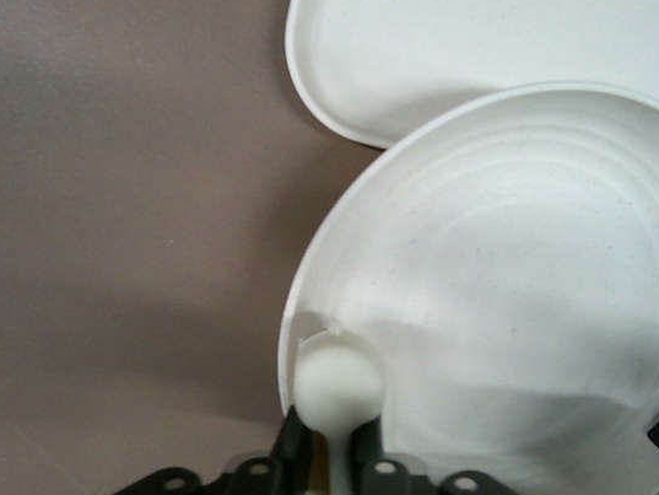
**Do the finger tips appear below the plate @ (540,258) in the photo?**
Yes

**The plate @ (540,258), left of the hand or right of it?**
Right

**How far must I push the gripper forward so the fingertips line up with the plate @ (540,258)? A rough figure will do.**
0.05 m

